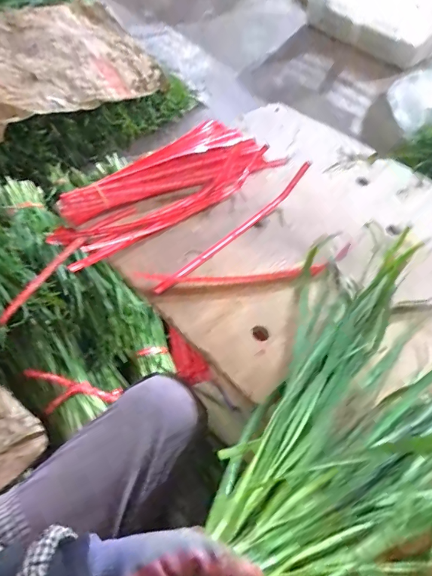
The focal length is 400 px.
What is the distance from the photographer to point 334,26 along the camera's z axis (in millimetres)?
1760

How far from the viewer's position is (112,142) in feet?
4.132

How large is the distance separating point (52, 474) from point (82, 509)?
50 millimetres

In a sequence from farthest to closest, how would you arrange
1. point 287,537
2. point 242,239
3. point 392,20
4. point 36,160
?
1. point 392,20
2. point 36,160
3. point 242,239
4. point 287,537

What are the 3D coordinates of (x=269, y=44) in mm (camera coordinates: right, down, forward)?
(271, -1233, 2044)

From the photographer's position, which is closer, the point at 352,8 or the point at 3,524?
the point at 3,524

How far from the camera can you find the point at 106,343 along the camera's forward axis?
78.5 cm

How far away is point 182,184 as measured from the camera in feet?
2.087

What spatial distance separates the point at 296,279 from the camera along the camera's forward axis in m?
0.538

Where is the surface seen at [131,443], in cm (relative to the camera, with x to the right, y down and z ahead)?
(-8.6, 15.9, 41.2)

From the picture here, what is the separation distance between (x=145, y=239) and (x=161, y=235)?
25mm

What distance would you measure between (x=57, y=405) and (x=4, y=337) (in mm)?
144

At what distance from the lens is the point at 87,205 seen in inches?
22.64

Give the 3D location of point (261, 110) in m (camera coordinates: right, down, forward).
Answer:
(0.091, -0.352, 0.802)

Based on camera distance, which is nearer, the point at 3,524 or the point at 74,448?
the point at 3,524

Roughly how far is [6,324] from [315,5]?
1.921 meters

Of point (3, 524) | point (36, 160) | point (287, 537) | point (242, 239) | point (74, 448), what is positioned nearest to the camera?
point (287, 537)

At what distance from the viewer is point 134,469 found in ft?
1.313

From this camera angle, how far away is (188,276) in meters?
0.530

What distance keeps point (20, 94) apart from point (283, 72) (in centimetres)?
99.6

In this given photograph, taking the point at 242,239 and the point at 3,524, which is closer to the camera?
the point at 3,524

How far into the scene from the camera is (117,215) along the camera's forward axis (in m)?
0.584

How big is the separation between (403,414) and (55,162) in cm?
102.6
